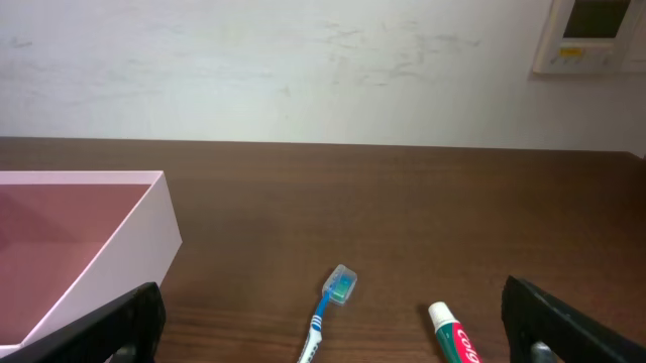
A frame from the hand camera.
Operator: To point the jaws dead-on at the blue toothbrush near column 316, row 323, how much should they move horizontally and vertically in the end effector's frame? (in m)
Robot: 0.004 meters to the left; 0.150 meters down
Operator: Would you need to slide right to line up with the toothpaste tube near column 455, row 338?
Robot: yes
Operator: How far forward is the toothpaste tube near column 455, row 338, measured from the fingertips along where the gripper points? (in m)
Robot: 0.106 meters
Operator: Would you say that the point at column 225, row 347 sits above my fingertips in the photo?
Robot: no
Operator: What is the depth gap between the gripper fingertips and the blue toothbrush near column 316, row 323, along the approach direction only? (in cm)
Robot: 12.7 centimeters
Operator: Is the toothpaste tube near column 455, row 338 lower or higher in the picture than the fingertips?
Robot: lower
